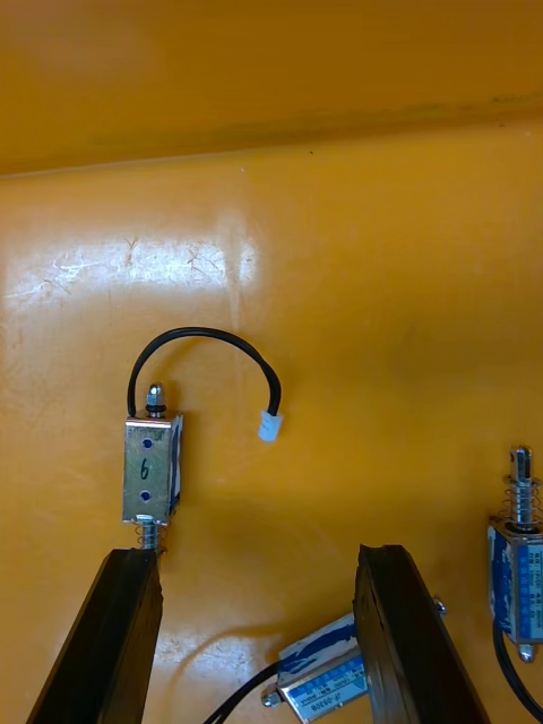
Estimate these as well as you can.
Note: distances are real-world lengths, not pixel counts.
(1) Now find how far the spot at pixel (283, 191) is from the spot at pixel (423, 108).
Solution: 0.044 metres
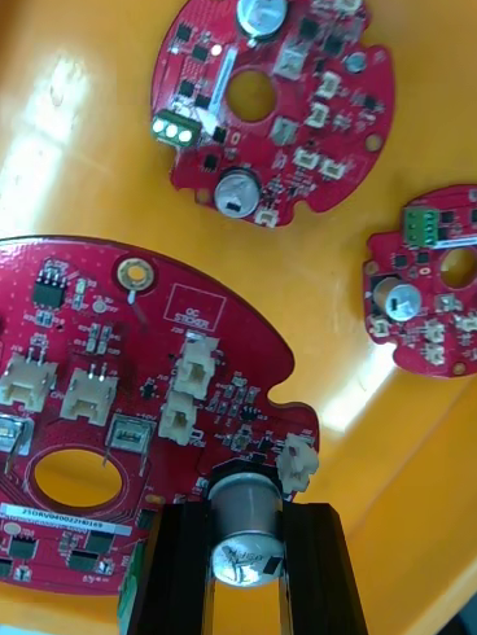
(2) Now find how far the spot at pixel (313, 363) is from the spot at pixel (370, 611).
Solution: 0.141 metres
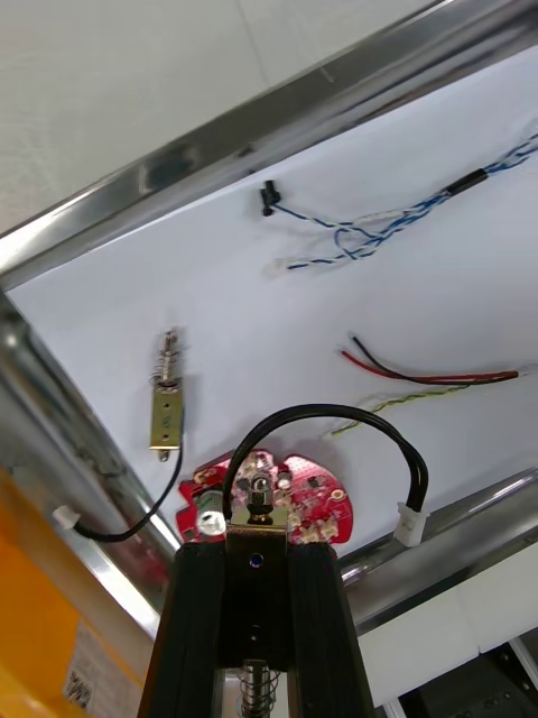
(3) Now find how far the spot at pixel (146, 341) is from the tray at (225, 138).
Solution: 0.091 metres
